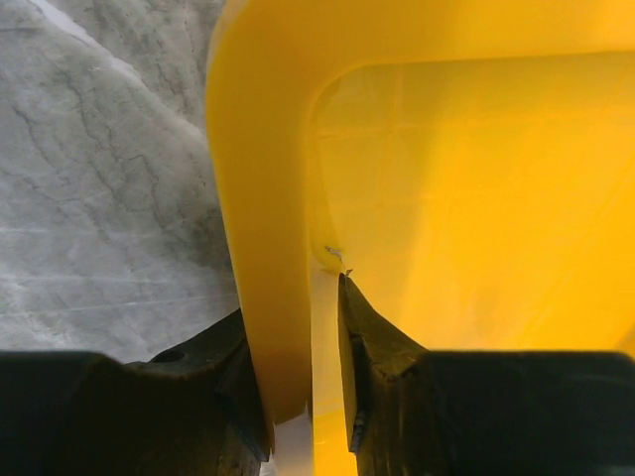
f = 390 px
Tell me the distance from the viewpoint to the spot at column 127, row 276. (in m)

Estimated at 0.120 m.

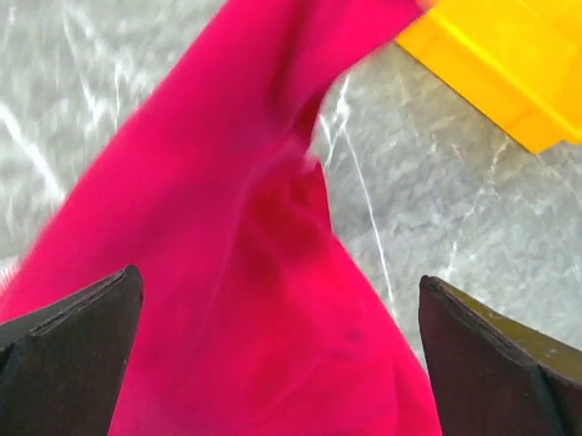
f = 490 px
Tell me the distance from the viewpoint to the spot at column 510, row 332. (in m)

Estimated at 0.097 m.

